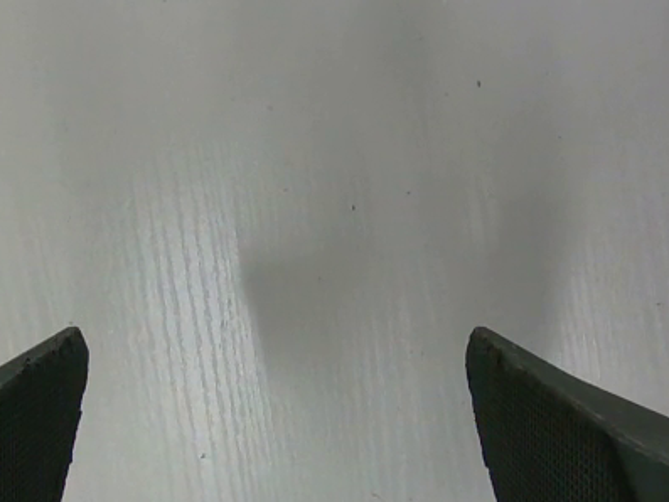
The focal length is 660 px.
viewer distance to the surface at (x=48, y=132): 20 cm
distance the surface at (x=474, y=86) to the surface at (x=165, y=480): 15 cm
depth reading for the surface at (x=165, y=480): 21 cm
the surface at (x=548, y=14) distance from viewpoint: 18 cm
the surface at (x=546, y=329) camera distance: 19 cm
sensor-to-surface at (x=543, y=63) distance: 18 cm
